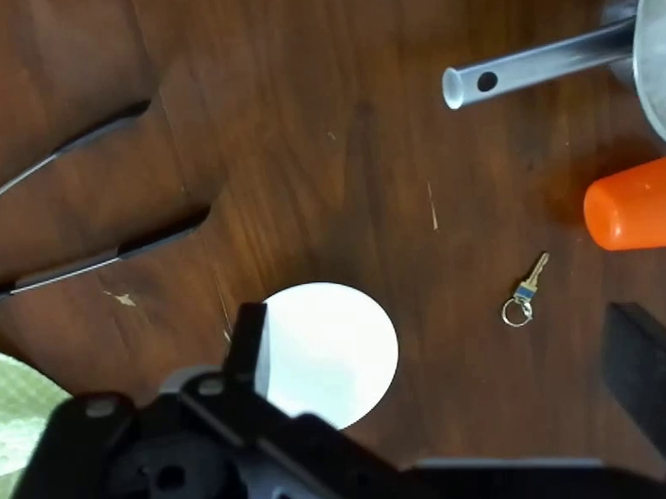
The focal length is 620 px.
(1) Give me the range from the camera to the whole cup located at column 660, row 202.
Solution: 471 millimetres
(2) How much distance separates the camera from the bowl located at column 335, row 351?
Solution: 509 millimetres
(3) Point column 642, row 207 — depth?
Solution: 472 millimetres
(4) In this picture, how far from the camera is the key located at column 525, row 291?
Solution: 538 millimetres
